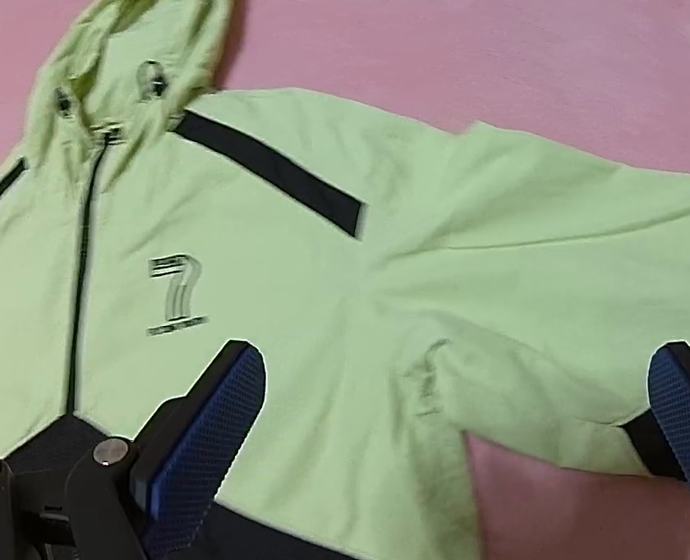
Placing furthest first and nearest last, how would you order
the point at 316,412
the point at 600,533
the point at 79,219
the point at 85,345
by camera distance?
the point at 79,219, the point at 85,345, the point at 316,412, the point at 600,533

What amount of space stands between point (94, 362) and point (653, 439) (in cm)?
37.3

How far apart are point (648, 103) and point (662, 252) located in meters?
0.138

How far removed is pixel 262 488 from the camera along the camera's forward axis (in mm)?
285

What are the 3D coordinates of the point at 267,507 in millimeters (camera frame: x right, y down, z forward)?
(-51, 135, 280)

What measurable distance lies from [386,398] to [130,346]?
0.627ft

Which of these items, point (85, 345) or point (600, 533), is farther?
point (85, 345)

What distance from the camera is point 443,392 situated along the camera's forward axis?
25.1cm

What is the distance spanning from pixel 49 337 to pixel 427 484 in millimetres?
306

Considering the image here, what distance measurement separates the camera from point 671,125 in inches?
12.28

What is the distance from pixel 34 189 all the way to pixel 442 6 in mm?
425

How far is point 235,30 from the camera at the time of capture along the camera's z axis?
1.505 ft

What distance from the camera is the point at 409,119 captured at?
14.10 inches

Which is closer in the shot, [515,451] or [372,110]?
[515,451]

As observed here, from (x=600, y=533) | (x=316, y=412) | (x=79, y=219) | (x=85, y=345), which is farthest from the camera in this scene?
(x=79, y=219)

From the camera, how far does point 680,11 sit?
1.153 feet

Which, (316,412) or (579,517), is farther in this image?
(316,412)

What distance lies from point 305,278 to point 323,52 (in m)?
0.218

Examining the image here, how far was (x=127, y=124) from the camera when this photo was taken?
417 mm

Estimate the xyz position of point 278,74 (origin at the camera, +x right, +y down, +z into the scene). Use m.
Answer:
(-0.064, -0.177, 0.418)

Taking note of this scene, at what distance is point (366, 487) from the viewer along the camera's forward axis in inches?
10.64

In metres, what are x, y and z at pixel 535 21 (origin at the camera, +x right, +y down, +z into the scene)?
(0.163, -0.228, 0.380)

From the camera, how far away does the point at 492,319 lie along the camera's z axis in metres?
0.278
